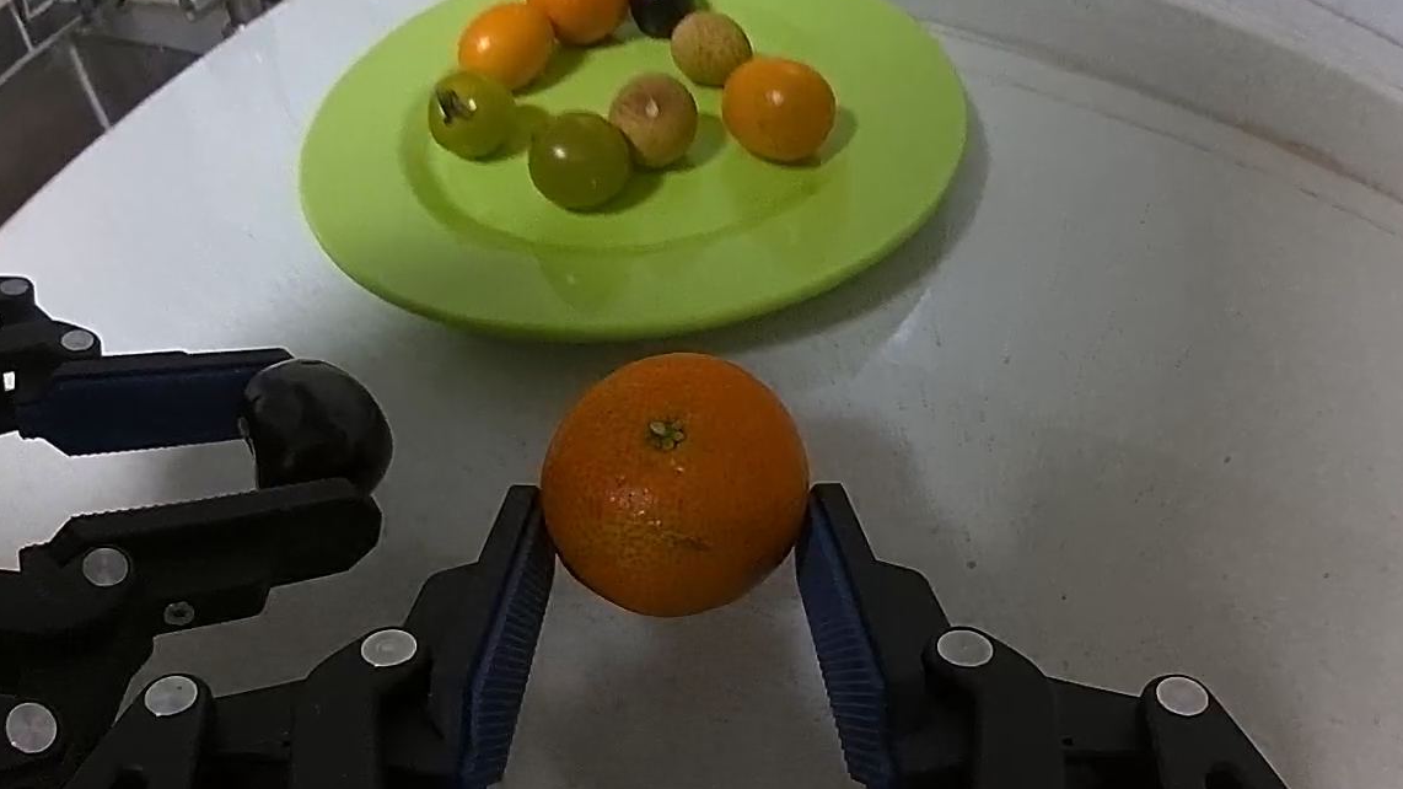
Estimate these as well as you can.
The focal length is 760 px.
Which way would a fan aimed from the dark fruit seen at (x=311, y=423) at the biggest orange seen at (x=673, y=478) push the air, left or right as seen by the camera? Right.
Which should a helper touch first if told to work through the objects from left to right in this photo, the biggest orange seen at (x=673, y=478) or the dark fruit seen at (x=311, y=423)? The dark fruit.
